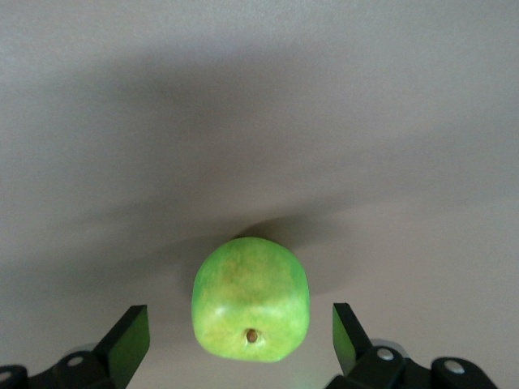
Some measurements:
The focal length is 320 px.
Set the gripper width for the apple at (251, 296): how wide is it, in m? Maybe 0.076 m.
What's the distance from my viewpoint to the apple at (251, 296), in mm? It's about 186 mm away.
